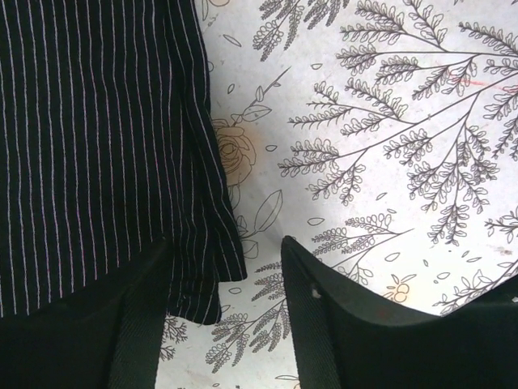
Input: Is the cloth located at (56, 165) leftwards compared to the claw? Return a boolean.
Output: True
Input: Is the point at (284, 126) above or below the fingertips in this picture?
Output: Above
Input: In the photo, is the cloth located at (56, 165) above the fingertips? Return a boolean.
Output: True
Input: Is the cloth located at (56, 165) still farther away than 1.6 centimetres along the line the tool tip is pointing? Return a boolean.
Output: True
